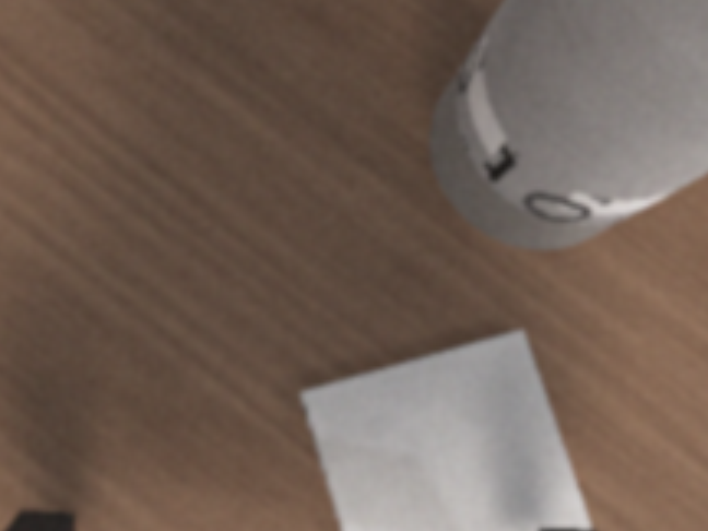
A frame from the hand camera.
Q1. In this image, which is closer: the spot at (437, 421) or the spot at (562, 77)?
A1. The spot at (562, 77).

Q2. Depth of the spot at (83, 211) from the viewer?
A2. 0.129 m.

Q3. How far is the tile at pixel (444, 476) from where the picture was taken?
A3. 0.127 m.

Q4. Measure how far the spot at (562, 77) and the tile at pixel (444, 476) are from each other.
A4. 0.076 m.

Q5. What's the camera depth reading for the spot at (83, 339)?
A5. 0.120 m.

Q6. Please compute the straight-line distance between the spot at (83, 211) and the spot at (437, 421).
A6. 0.090 m.

